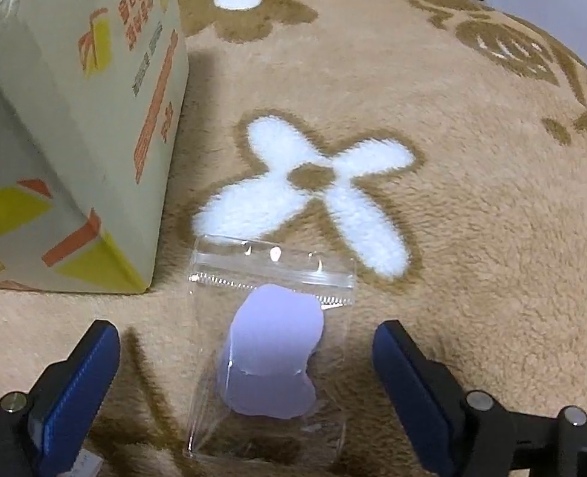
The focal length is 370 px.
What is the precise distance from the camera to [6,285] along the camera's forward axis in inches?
4.74

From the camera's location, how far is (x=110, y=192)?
0.093 m

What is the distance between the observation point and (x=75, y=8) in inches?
2.47

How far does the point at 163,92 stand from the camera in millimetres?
140

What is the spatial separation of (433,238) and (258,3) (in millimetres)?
210

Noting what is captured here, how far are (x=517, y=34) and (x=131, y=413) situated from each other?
1.203 feet

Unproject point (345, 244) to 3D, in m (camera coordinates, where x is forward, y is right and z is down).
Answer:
(0.136, 0.019, 0.002)

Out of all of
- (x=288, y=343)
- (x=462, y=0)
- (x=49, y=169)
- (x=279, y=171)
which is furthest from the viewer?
(x=462, y=0)

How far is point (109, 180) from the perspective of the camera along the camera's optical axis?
0.091 meters

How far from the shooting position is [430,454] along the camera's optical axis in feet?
0.233

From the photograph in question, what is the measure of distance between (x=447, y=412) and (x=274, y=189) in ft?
0.345

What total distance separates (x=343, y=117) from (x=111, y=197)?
4.54 inches

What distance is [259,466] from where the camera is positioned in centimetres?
9.8

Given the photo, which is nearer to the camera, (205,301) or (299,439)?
(299,439)

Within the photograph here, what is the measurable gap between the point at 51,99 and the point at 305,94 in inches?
5.41

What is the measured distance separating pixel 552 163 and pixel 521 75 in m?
0.082

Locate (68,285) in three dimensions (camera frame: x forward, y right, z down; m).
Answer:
(0.119, -0.083, 0.018)

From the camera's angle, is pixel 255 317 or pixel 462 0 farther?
pixel 462 0

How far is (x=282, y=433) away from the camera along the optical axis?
10.4 centimetres

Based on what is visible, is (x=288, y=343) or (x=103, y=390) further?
(x=288, y=343)

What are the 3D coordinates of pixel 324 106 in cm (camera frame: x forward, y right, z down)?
(17.4, 1.6, -6.4)

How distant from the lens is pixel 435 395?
0.077 m

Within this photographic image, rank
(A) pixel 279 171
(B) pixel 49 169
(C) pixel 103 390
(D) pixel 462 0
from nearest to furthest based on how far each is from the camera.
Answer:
(B) pixel 49 169 → (C) pixel 103 390 → (A) pixel 279 171 → (D) pixel 462 0
